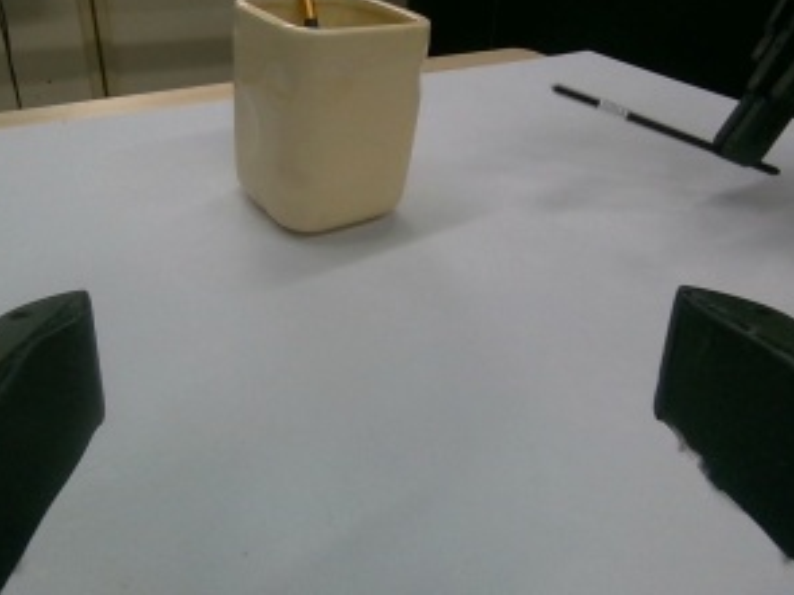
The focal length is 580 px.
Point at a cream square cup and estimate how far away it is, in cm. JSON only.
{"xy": [327, 82], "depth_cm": 26.7}
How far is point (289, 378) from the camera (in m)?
0.23
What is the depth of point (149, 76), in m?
1.53
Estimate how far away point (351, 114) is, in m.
0.28
